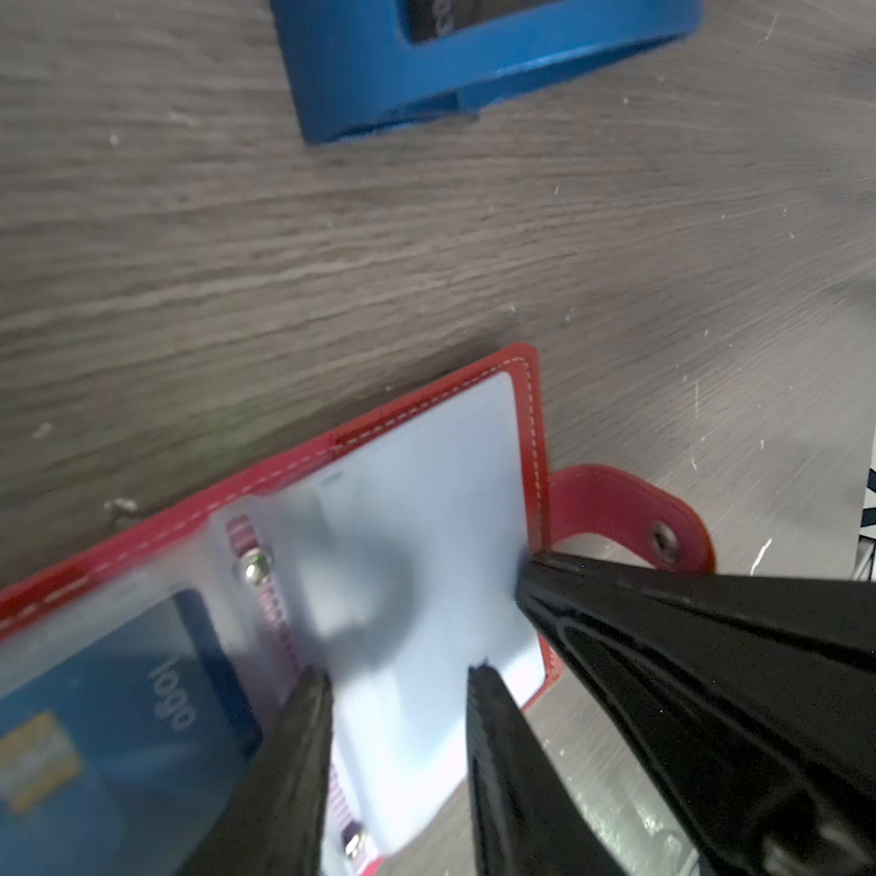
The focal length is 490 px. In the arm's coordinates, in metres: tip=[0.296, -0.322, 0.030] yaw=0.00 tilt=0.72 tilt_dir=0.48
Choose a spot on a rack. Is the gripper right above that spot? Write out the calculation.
Rack: at (360, 82)
Where the gripper would land: (364, 685)
Error right in the picture ≈ -0.007 m
Error up in the picture ≈ 0.100 m
Picture right, in the arm's axes = (cos(yaw), sin(yaw)) = (cos(0.00), sin(0.00)) = (1.000, 0.000)
Picture up, in the arm's axes = (-sin(yaw), cos(yaw)) = (0.000, 1.000)
Move = error right · picture right + error up · picture up = -0.007 · (1.000, 0.000) + 0.100 · (0.000, 1.000) = (-0.007, 0.100) m
Goal = tip + move = (0.296, -0.322) + (-0.007, 0.100) = (0.289, -0.222) m
Length of the move = √((-0.007)² + 0.100²) = 0.100 m
Lined up (within 0.02 m)? 0.100 ≥ 0.02, so no
